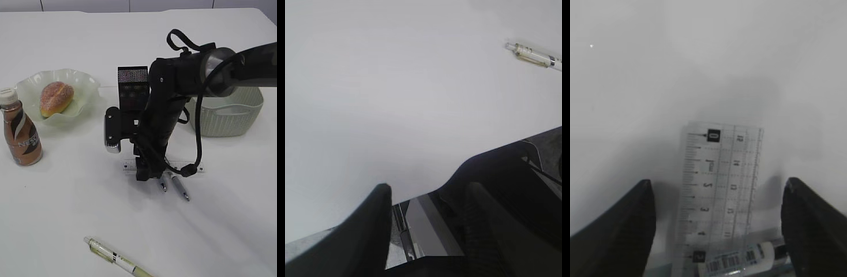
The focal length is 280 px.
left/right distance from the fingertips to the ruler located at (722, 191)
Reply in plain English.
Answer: 0.2 cm to the right to line up with the ruler located at (722, 191).
